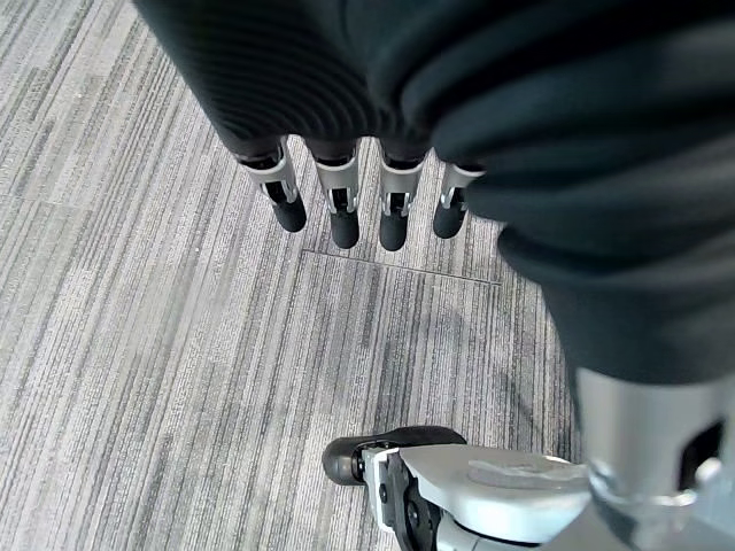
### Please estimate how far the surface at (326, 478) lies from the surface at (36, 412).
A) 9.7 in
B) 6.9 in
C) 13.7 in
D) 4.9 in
C)

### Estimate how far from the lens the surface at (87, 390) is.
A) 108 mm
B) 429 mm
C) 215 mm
B)

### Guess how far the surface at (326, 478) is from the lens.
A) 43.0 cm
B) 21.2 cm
A)

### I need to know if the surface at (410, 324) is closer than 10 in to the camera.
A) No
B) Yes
A)

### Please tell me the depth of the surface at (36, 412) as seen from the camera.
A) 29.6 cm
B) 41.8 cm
B)

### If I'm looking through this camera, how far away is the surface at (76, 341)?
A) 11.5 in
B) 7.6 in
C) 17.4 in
C)

